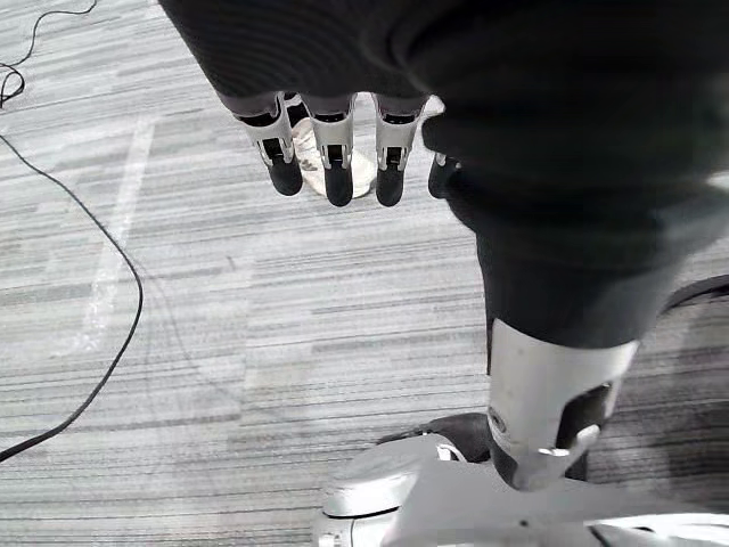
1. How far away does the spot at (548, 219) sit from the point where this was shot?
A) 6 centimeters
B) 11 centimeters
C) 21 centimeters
A) 6 centimeters
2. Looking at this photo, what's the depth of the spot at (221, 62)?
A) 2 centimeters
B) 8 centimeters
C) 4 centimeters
B) 8 centimeters
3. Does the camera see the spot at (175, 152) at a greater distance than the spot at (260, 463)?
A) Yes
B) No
A) Yes
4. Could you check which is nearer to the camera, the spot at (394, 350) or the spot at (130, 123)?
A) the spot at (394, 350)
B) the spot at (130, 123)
A) the spot at (394, 350)
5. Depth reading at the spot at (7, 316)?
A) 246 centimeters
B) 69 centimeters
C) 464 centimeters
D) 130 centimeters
B) 69 centimeters
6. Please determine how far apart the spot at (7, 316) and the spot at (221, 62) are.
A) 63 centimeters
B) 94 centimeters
B) 94 centimeters
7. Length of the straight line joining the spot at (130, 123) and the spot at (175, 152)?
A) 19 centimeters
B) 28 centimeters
A) 19 centimeters
